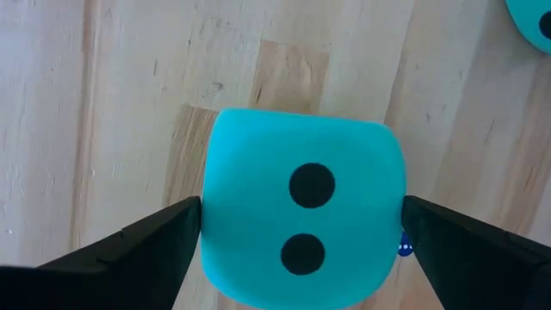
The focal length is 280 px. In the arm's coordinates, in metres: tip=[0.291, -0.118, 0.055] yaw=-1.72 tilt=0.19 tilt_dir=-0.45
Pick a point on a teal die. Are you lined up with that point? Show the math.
Teal die: pixel (305, 185)
Going straight down, the gripper lands at: (303, 206)
Error right in the image ≈ 0.000 m
Error up in the image ≈ 0.009 m
Image right, in the arm's axes = (cos(yaw), sin(yaw)) = (cos(-1.72), sin(-1.72)) = (-0.149, -0.989)
Image up, in the arm's axes = (-sin(yaw), cos(yaw)) = (0.989, -0.149)
Move = error right · image right + error up · image up = 0.000 · (-0.149, -0.989) + 0.009 · (0.989, -0.149) = (0.009, -0.001) m
Target = tip + move = (0.291, -0.118) + (0.009, -0.001) = (0.300, -0.119) m
Length of the move = √(0.009² + (-0.001)²) = 0.009 m
Lined up (within 0.02 m)? 0.009 < 0.02, so yes
